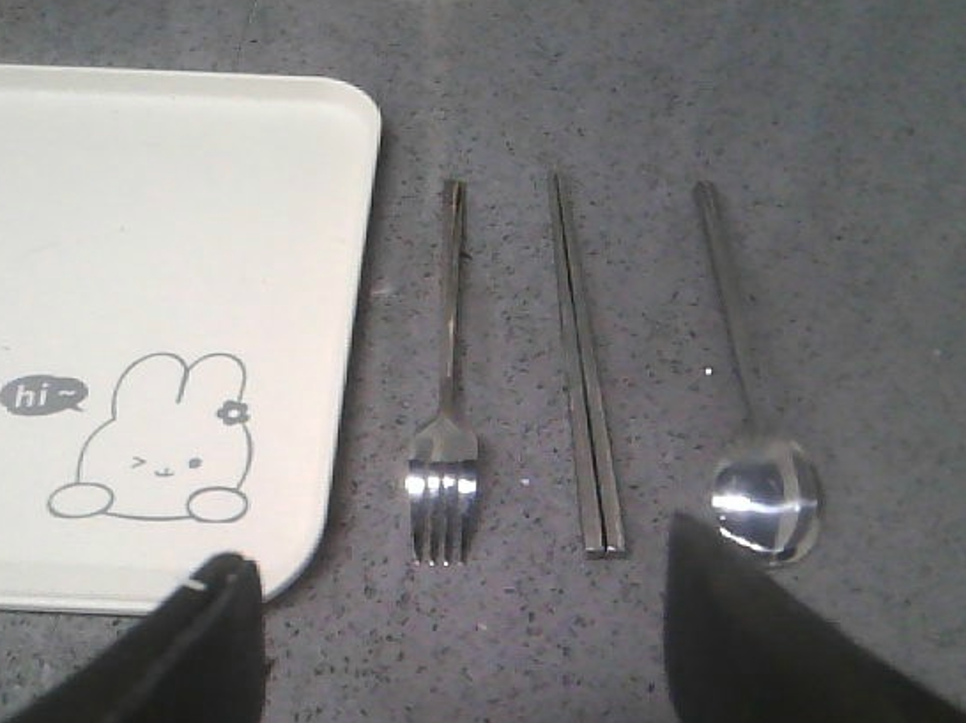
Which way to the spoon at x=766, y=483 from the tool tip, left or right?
right
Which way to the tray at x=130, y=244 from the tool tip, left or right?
left
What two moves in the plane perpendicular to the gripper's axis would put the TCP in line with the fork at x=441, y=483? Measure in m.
0.008 m left, 0.073 m down
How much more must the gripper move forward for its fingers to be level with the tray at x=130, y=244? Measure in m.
0.265 m
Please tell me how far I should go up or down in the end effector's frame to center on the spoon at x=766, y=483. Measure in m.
0.073 m down
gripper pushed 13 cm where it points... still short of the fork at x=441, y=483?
yes
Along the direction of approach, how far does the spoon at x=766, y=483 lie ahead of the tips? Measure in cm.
17.5 cm
